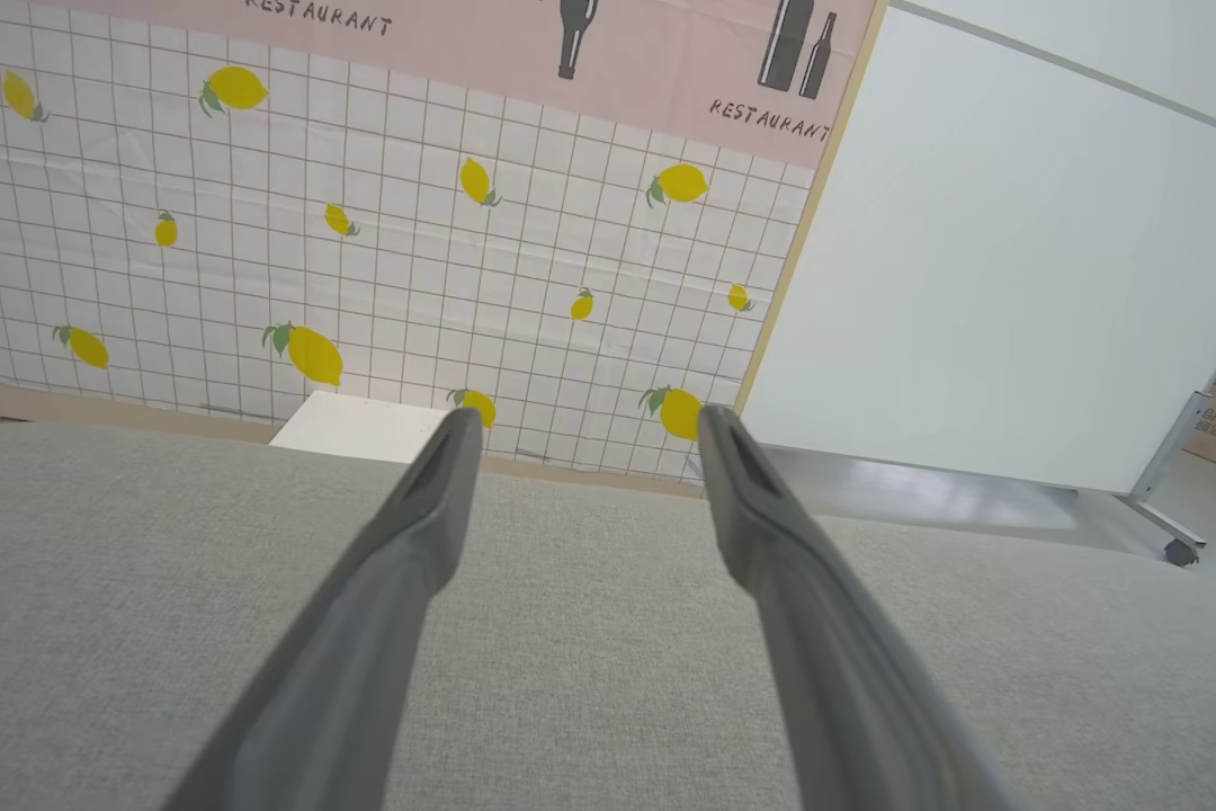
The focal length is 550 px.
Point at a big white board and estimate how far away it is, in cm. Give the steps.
Position in the image: (1048, 234)
Edge pixels: (964, 470), (1104, 84)
Apparent span = √((1104 - 964)² + (470 - 84)²) = 411 px
Actual span ≈ 77.6 cm
Depth = focal length × actual span / apparent span = 550 × 77.6 / 411 = 103.8 cm
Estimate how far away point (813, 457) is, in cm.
122.9
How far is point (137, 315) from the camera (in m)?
0.813
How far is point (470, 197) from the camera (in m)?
0.764
